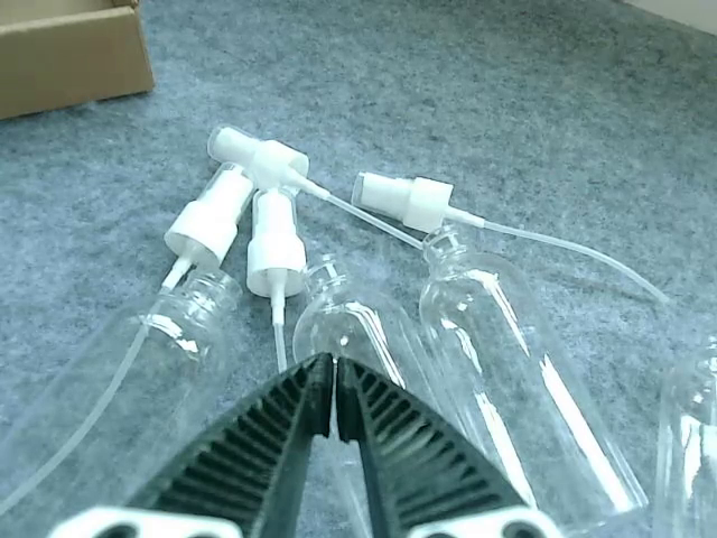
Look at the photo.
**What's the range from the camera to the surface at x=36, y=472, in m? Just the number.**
0.155

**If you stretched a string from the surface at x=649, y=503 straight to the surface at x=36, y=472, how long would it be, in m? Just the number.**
0.202

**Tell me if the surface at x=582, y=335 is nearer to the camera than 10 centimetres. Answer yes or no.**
no

